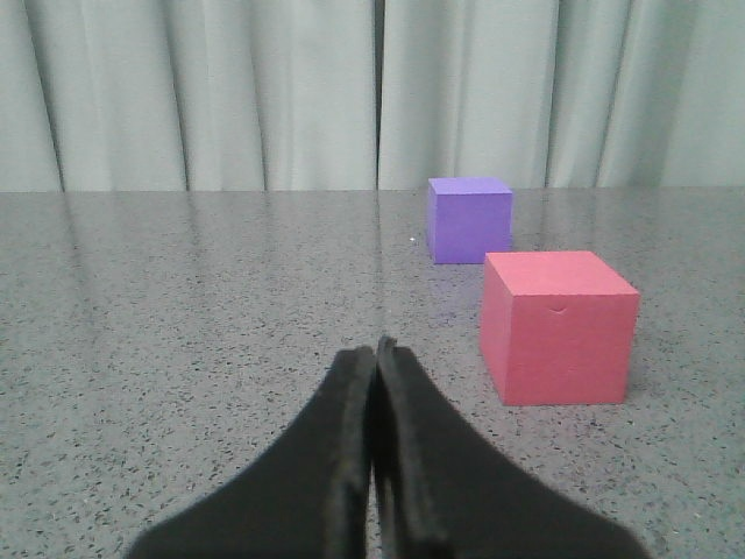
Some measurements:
Do you know how wide the pink cube @ (x=557, y=309) is?
78mm

What is the distance between the camera and the pink cube @ (x=557, y=309)?
267mm

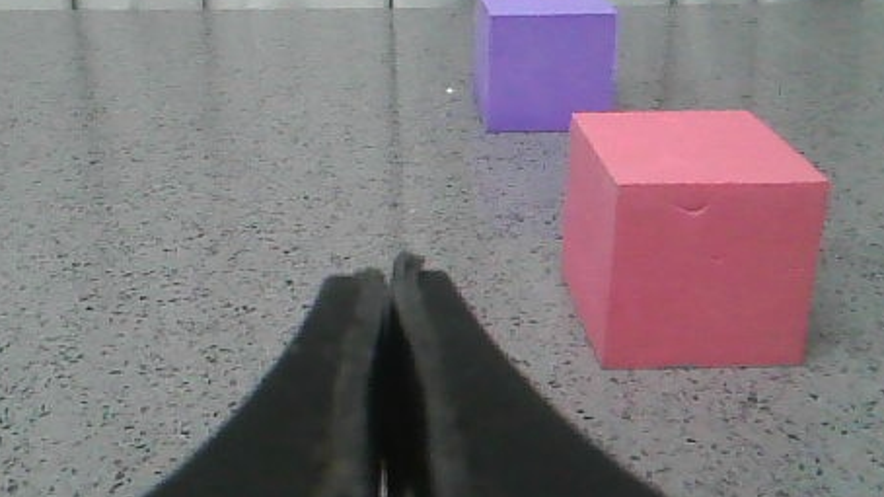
What is the distance between the camera and the pink cube @ (x=692, y=207)?
267mm

